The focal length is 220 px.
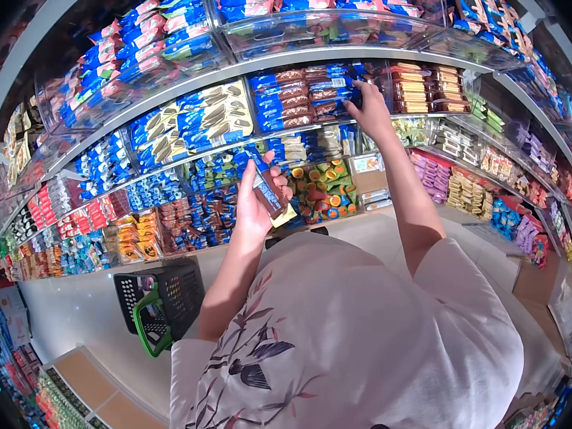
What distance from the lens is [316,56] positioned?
13.38 inches

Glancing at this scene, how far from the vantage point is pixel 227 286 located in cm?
35.4

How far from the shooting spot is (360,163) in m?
0.91

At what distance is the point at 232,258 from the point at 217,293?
70mm

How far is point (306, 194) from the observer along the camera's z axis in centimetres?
92.6

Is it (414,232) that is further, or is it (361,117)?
(361,117)

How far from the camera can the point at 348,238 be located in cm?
136.5

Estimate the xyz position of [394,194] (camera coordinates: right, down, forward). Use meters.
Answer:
(0.191, -0.037, 0.354)

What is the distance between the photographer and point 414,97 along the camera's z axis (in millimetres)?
395

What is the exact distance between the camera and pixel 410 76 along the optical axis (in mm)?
387

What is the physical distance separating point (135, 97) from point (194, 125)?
14.8cm

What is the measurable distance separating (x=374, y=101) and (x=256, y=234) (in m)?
0.33

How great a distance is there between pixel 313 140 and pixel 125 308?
134.0 cm

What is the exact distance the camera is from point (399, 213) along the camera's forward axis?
347 mm

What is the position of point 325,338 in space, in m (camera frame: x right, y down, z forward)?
(0.036, 0.113, 0.174)

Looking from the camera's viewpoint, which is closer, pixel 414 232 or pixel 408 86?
pixel 414 232

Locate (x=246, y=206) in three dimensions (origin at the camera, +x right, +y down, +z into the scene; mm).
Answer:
(-64, -13, 356)

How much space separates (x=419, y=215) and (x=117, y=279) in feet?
4.74

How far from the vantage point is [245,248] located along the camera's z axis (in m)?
0.36

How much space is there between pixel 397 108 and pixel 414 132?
33.3 cm
